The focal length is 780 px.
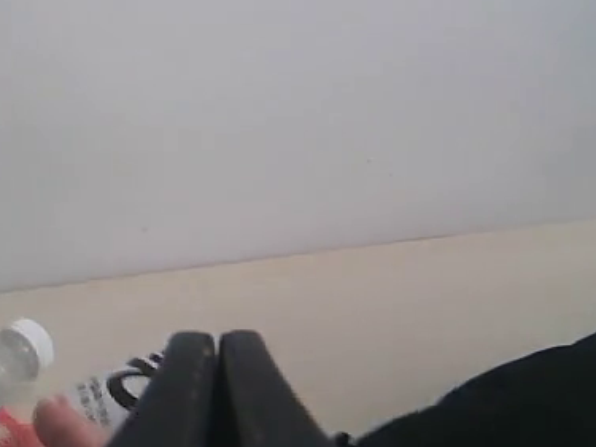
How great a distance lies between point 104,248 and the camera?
67.4 centimetres

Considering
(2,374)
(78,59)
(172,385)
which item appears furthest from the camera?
(78,59)

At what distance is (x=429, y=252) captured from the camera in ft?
2.189

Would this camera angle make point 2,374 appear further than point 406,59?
No

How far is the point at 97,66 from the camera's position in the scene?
1.980 feet

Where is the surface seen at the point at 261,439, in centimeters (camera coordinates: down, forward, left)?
(2.3, 8.7, 0.4)

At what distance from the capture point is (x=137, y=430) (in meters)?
0.087

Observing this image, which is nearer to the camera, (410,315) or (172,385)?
(172,385)

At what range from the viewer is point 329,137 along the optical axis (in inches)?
25.59

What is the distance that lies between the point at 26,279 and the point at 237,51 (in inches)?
10.89

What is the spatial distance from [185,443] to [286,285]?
55.7 centimetres

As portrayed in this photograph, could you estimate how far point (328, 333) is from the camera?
571 mm

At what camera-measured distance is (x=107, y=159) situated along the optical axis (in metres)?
0.639

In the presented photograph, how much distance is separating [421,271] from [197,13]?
269 mm

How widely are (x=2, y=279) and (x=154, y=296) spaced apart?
0.476 ft

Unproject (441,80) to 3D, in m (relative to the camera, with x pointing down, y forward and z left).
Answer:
(-0.115, 0.639, -0.114)

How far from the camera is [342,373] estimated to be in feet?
1.725

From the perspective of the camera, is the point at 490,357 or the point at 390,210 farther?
the point at 390,210

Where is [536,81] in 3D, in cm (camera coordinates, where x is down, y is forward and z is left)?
(-11.4, 64.8, -18.9)

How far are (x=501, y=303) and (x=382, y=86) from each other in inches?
7.46

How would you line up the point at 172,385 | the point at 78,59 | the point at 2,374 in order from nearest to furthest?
the point at 172,385, the point at 2,374, the point at 78,59

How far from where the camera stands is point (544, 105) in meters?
0.658

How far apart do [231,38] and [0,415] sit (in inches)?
12.91
